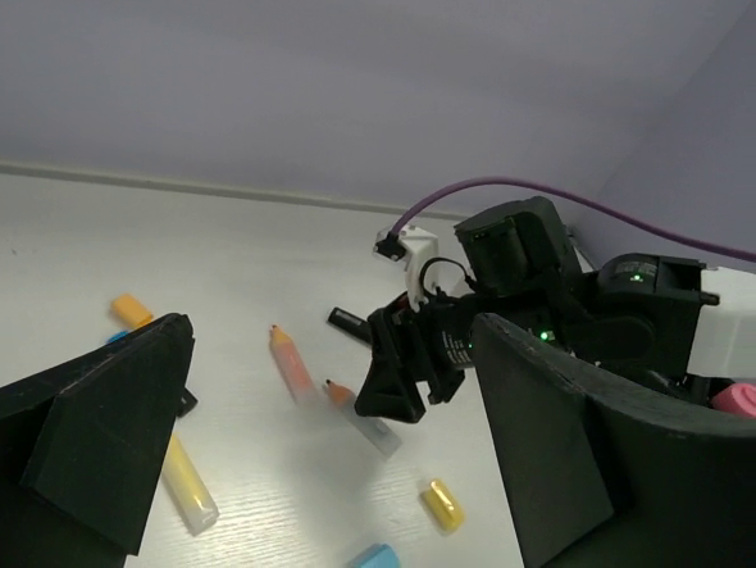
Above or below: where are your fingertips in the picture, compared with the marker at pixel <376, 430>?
above
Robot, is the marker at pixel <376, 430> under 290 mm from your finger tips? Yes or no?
no
